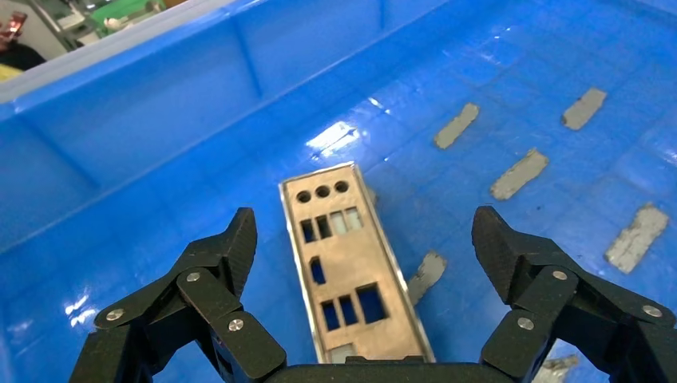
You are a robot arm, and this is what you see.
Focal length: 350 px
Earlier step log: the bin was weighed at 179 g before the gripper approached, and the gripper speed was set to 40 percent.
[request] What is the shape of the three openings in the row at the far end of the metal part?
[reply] They are round.
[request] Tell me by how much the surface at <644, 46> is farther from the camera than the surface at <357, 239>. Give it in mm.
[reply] 89 millimeters.
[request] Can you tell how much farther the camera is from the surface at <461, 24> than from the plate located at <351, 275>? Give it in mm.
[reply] 134 millimeters.
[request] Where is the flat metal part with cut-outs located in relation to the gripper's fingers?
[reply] The metal part lies between the two black gripper fingers.
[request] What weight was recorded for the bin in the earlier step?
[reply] 179 g
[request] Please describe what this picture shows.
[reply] A black two-fingered gripper is positioned over a blue plastic bin containing a flat metal part with several cut-outs, and greyish patches are visible on the bin's floor.
